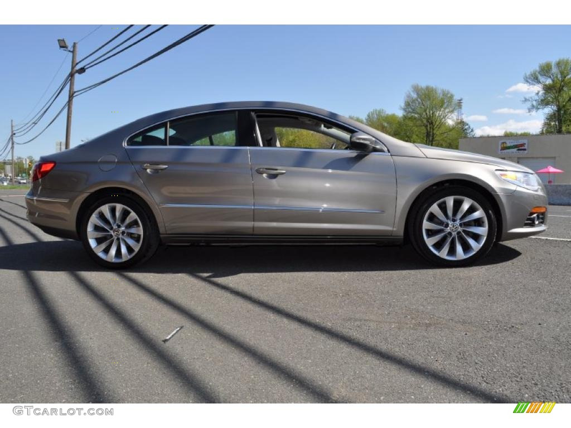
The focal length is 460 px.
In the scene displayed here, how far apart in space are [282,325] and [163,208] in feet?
6.45

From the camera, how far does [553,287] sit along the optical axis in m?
3.64

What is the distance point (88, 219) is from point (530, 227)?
4.19 m

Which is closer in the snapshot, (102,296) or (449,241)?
(102,296)

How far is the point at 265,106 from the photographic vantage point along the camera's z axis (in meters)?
4.47

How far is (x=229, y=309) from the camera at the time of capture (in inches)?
127

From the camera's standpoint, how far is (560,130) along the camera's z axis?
5866cm

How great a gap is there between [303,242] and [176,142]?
1.56 m

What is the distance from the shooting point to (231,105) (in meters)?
4.50

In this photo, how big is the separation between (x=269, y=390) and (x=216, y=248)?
3538 mm

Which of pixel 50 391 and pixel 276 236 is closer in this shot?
pixel 50 391

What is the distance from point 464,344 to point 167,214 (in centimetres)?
284

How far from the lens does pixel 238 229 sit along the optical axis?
4.30 m

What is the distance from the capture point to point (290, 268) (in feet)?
14.5

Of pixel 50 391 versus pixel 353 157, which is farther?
pixel 353 157

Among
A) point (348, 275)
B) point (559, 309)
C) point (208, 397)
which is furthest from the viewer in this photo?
point (348, 275)

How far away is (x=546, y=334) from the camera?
2.71 metres

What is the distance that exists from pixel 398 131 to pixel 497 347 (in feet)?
222

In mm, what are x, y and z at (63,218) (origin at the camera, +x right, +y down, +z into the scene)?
(-2149, 41, 4484)

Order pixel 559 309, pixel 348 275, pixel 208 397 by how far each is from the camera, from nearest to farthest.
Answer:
pixel 208 397, pixel 559 309, pixel 348 275

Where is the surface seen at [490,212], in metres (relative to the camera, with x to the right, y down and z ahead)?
(1.89, -0.01, 4.25)

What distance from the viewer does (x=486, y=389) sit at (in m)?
2.07

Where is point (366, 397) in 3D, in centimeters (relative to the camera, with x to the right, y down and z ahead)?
(35, 80, 202)
